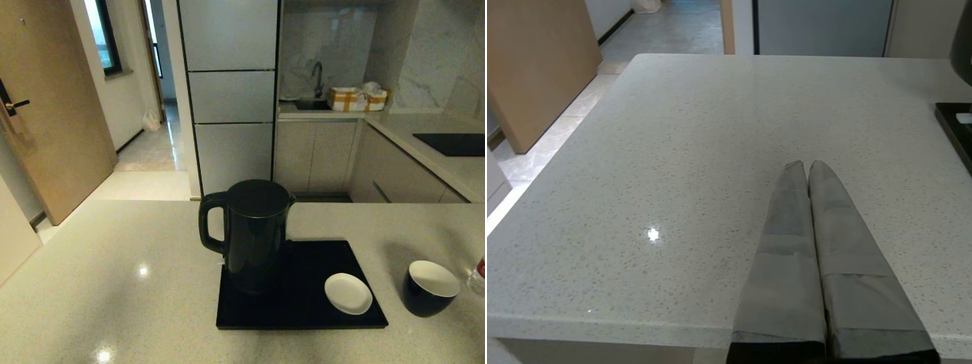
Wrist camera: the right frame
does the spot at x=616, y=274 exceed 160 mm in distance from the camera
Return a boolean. True
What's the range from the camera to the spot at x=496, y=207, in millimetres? I'd say 1891 mm.
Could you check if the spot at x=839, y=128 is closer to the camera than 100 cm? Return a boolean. True
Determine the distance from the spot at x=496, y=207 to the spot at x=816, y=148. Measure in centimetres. 182.1 cm or so.
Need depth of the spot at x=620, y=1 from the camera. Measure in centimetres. The camera is 400.3 cm from the spot at x=620, y=1.
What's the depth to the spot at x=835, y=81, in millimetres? Close to 678 mm.
